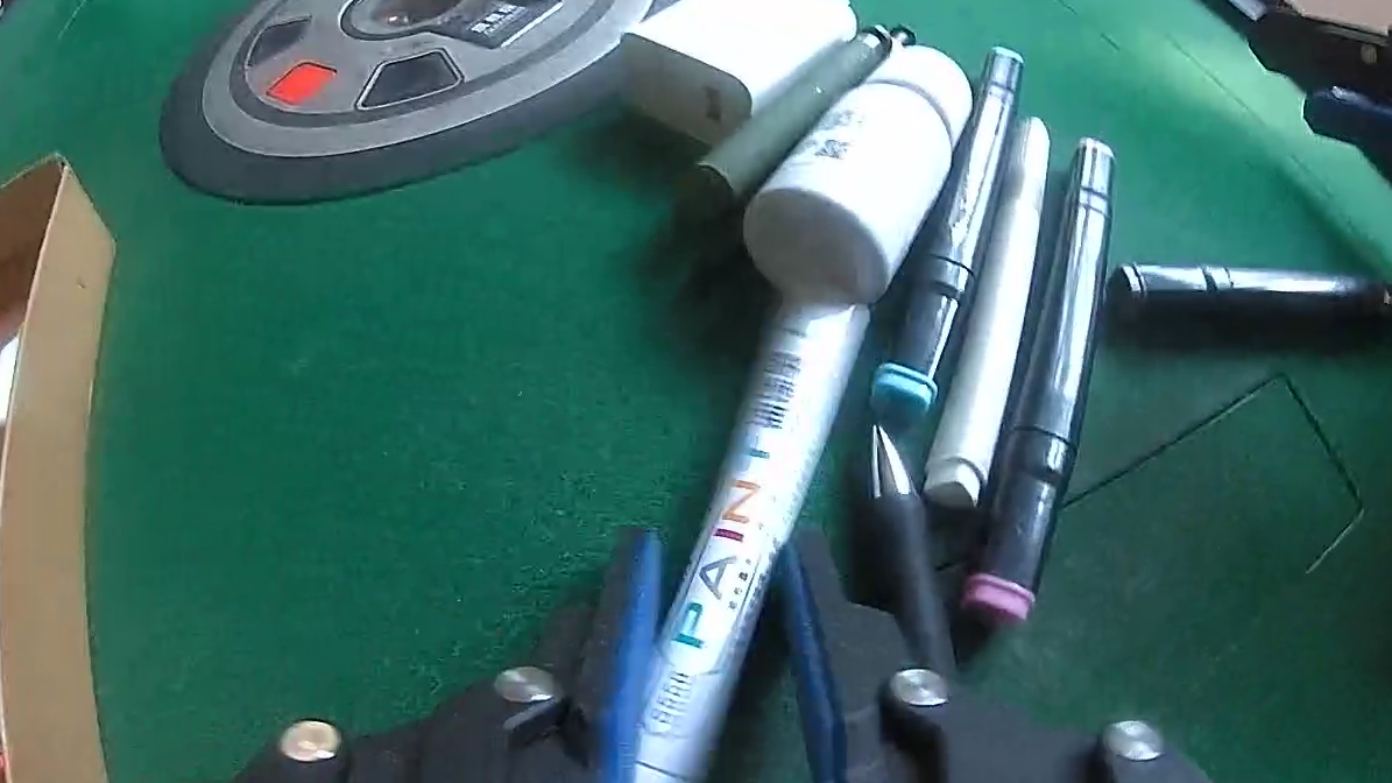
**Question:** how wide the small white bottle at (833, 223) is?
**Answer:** 3.3 centimetres.

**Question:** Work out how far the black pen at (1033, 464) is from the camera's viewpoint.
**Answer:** 13.2 centimetres.

